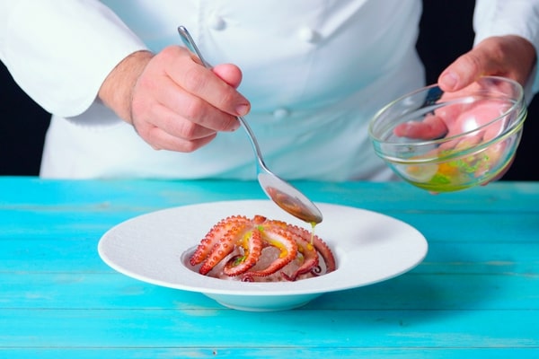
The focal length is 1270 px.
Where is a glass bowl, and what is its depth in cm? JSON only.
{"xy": [451, 134], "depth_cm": 115.9}
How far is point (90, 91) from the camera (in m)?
1.214
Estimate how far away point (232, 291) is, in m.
0.904
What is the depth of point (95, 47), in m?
1.192
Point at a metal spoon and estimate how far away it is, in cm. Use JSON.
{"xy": [264, 173], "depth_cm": 108.9}
